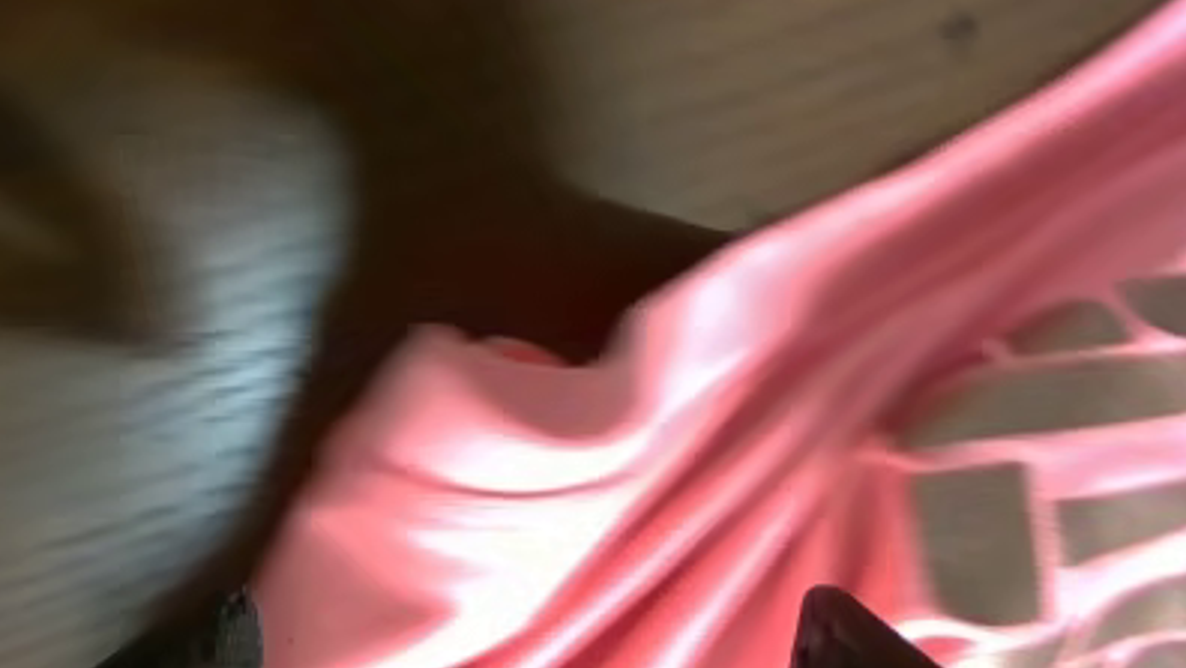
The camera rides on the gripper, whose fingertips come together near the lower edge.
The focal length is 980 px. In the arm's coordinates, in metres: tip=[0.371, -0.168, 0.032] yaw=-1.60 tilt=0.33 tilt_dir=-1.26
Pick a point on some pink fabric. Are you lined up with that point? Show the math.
Pink fabric: pixel (567, 534)
Spot straight below the gripper: (416, 454)
Error right in the image ≈ 0.021 m
Error up in the image ≈ -0.016 m
Image right, in the arm's axes = (cos(yaw), sin(yaw)) = (cos(-1.60), sin(-1.60)) = (-0.029, -1.000)
Image up, in the arm's axes = (-sin(yaw), cos(yaw)) = (1.000, -0.029)
Move = error right * image right + error up * image up = 0.021 * (-0.029, -1.000) + (-0.016) * (1.000, -0.029) = (-0.017, -0.021) m
Goal = tip + move = (0.371, -0.168) + (-0.017, -0.021) = (0.354, -0.189) m
Length of the move = sqrt((-0.017)^2 + (-0.021)^2) = 0.027 m
Lined up (within 0.02 m)? 0.027 >= 0.02, so no
